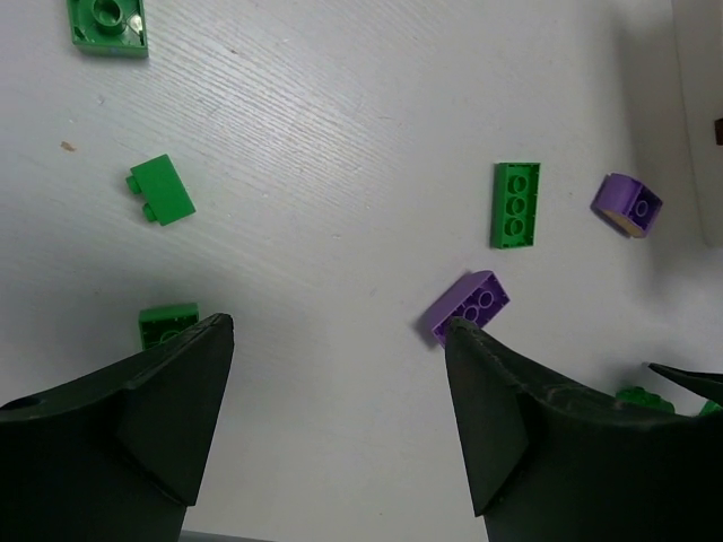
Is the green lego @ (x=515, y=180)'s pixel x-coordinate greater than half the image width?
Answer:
yes
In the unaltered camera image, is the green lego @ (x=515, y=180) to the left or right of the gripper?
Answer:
right
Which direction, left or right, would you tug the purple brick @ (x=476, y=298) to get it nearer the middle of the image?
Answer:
left
